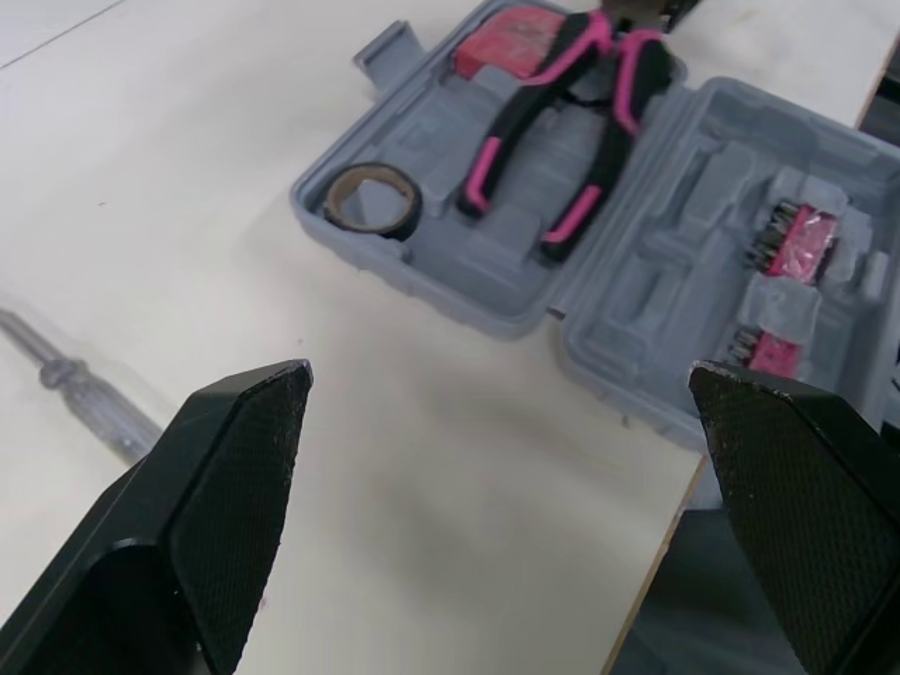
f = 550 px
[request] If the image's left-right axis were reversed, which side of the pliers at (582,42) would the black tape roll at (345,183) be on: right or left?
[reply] Right
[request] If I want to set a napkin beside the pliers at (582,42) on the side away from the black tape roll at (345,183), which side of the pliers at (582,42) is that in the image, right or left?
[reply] Right
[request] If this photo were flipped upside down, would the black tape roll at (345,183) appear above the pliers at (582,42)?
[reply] Yes
